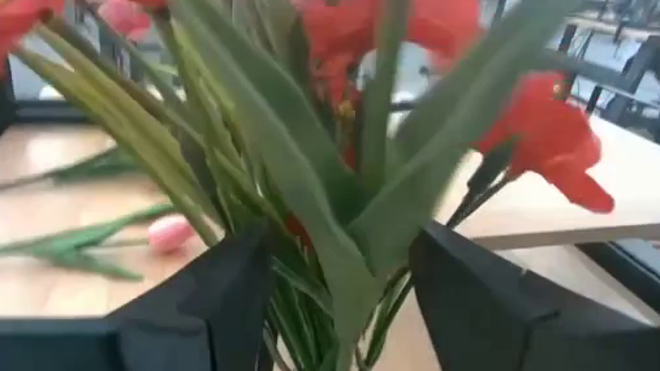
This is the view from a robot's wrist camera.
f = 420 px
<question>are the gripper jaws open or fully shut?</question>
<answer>They're open, with a gap between them.</answer>
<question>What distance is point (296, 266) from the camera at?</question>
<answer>11.2 centimeters</answer>
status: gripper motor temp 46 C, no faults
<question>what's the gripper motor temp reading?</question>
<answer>46 C</answer>
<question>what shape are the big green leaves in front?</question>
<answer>long, tapering blades</answer>
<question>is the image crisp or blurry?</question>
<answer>blurry, soft focus</answer>
